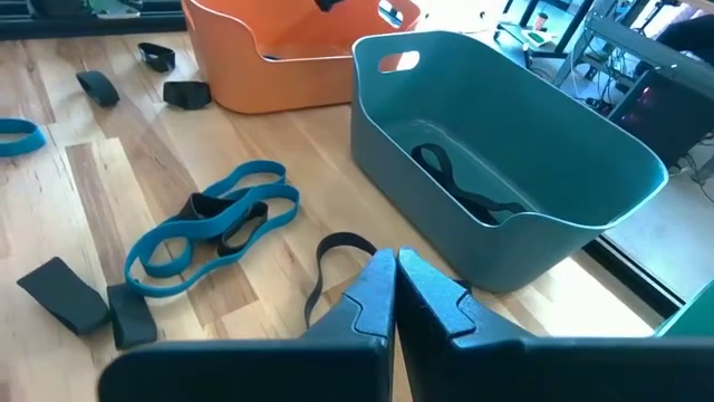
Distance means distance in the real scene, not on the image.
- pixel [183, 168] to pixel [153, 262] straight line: 0.109m
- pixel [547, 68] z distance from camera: 3.026m
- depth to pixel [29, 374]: 0.212m
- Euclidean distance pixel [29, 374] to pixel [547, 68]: 3.533m
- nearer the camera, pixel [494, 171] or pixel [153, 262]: pixel [153, 262]
